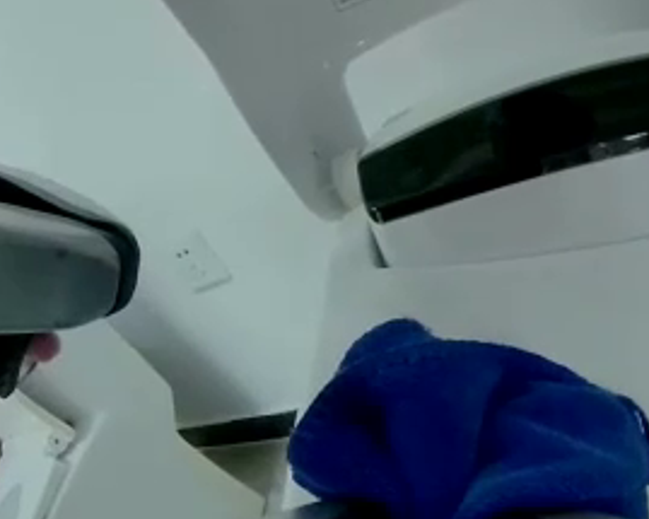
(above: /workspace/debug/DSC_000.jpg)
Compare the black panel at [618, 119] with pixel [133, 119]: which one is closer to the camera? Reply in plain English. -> Weighing the black panel at [618, 119] against pixel [133, 119] for camera distance, the nearer is the black panel at [618, 119].
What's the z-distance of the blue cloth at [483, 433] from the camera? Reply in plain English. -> Measured from the camera, the blue cloth at [483, 433] is 0.086 m away.
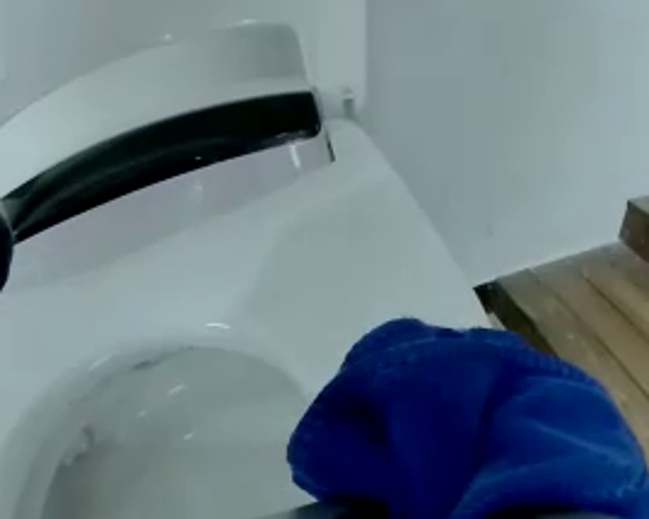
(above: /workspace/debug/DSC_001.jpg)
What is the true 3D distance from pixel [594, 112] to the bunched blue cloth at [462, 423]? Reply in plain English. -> The vector from pixel [594, 112] to the bunched blue cloth at [462, 423] has a length of 0.665 m.
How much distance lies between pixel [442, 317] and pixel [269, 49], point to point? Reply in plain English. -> The Euclidean distance from pixel [442, 317] to pixel [269, 49] measures 0.274 m.
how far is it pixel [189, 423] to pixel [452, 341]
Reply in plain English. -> Between pixel [189, 423] and pixel [452, 341], the distance is 0.328 m.
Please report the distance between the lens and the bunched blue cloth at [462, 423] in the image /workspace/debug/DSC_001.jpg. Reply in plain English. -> In camera coordinates, the bunched blue cloth at [462, 423] in the image /workspace/debug/DSC_001.jpg has a depth of 0.092 m.
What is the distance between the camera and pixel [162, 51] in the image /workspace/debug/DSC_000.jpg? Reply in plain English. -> The depth of pixel [162, 51] in the image /workspace/debug/DSC_000.jpg is 0.402 m.
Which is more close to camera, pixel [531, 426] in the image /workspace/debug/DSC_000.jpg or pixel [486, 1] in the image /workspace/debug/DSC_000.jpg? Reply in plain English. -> Between pixel [531, 426] in the image /workspace/debug/DSC_000.jpg and pixel [486, 1] in the image /workspace/debug/DSC_000.jpg, the one closer to the camera is pixel [531, 426] in the image /workspace/debug/DSC_000.jpg.
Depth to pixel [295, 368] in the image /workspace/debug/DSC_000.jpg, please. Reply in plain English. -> The distance between the lens and pixel [295, 368] in the image /workspace/debug/DSC_000.jpg is 0.663 m.
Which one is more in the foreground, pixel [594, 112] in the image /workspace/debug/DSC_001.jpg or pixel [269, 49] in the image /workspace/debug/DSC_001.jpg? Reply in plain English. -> Pixel [594, 112] in the image /workspace/debug/DSC_001.jpg and pixel [269, 49] in the image /workspace/debug/DSC_001.jpg differ in depth, and the closer of them is pixel [269, 49] in the image /workspace/debug/DSC_001.jpg.
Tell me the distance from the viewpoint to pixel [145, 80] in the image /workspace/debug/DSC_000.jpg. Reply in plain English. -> Seen from the camera, pixel [145, 80] in the image /workspace/debug/DSC_000.jpg lies at a depth of 0.425 m.
